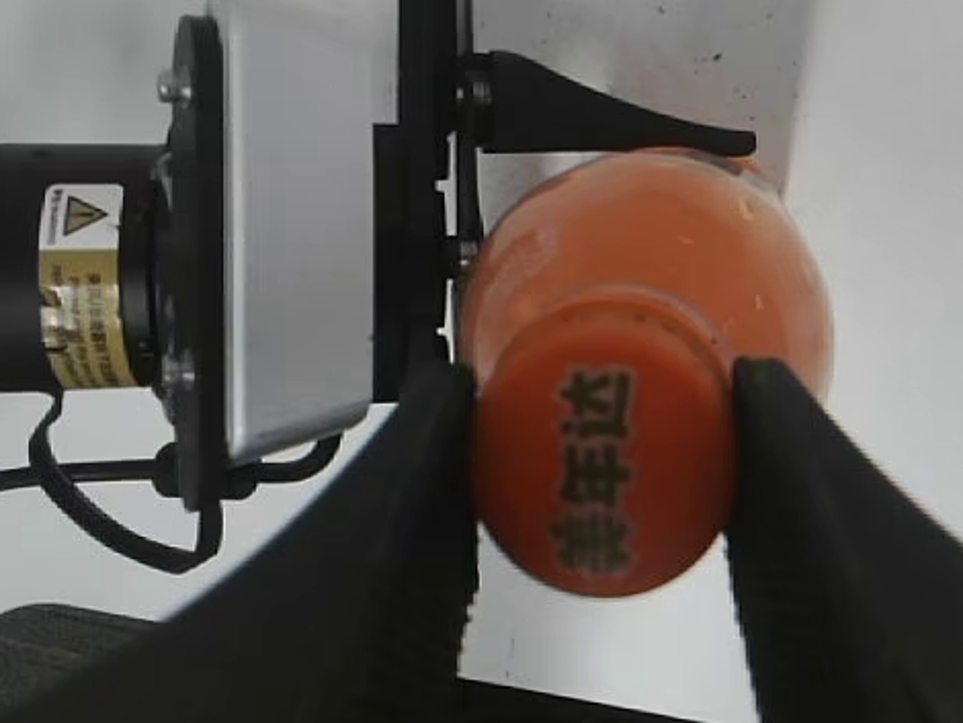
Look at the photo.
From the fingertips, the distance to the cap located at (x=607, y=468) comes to 0.5 centimeters.
